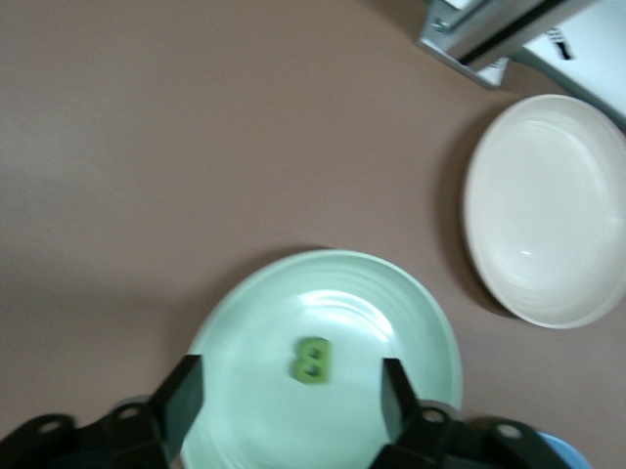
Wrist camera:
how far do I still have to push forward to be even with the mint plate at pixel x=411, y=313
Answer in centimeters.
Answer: about 11.8 cm
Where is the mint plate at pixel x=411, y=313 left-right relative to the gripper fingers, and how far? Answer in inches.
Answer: right 3.2 in
